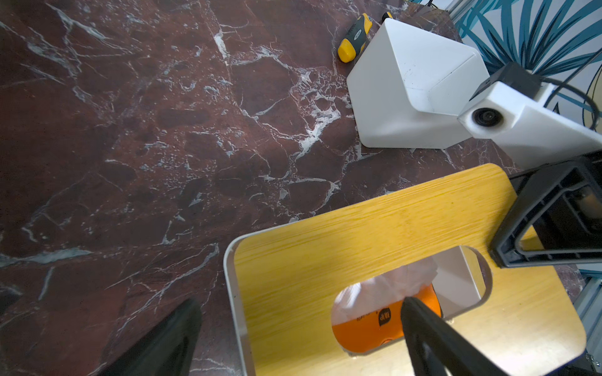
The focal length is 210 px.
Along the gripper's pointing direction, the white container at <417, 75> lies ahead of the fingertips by 14.0 in.
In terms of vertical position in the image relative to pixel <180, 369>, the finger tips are further up.
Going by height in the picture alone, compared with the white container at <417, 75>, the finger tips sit lower.
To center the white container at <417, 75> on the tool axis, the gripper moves 8.2 in right and 3.4 in up.
